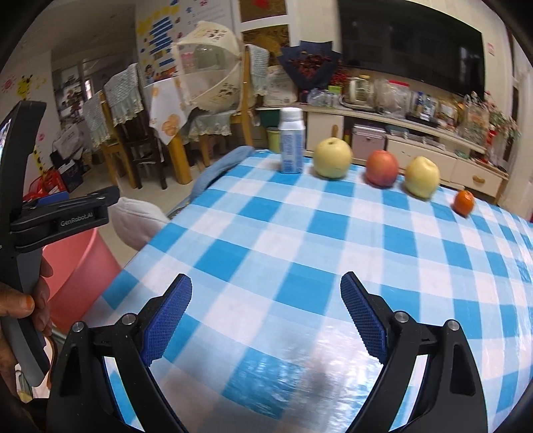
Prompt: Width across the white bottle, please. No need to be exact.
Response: 5 cm or so.

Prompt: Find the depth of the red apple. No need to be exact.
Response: Around 34 cm.

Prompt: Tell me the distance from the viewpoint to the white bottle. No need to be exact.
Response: 36 cm, roughly.

